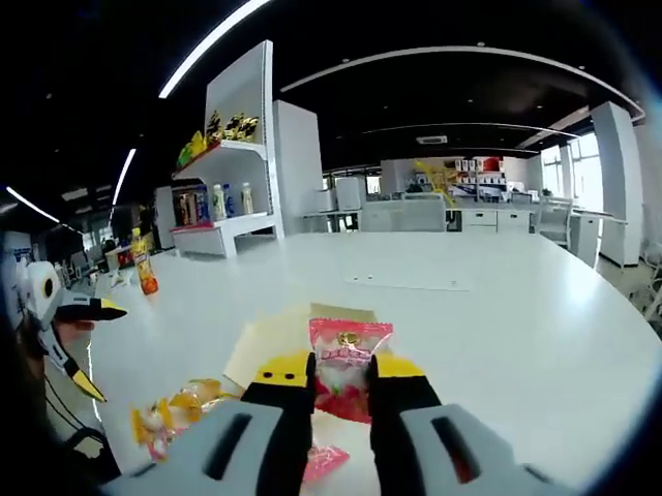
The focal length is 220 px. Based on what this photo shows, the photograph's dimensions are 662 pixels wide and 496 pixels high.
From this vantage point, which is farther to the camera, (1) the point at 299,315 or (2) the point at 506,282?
(2) the point at 506,282

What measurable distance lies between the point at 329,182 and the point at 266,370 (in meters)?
6.30

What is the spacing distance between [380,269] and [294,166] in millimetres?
2727

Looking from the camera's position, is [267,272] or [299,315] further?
[267,272]

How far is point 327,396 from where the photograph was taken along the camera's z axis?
0.09m

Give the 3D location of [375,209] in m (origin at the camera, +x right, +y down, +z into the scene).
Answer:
(0.191, -0.214, 1.148)

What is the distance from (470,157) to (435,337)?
6.86 meters

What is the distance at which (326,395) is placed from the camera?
8.9 cm

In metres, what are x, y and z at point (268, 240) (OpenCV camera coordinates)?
(-0.419, -0.051, 1.217)

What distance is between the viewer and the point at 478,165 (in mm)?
5117

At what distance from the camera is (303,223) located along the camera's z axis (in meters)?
3.04

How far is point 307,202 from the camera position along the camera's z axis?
10.322 ft

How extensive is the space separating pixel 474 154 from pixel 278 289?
6.86 meters

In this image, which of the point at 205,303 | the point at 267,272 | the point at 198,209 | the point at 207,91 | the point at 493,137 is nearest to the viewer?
the point at 205,303

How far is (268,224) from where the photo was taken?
1097 mm

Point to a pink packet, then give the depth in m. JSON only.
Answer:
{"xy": [347, 366], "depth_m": 0.096}

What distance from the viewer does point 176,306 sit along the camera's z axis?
0.43m

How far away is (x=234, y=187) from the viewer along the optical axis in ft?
3.77
